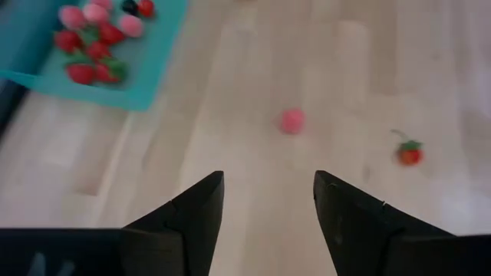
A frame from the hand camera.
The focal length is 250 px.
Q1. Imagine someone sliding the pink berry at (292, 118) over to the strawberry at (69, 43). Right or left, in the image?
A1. left

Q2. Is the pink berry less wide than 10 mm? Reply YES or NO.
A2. NO

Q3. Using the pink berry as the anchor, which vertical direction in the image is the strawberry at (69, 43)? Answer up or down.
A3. up

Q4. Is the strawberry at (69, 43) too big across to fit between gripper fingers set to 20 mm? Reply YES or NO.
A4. YES

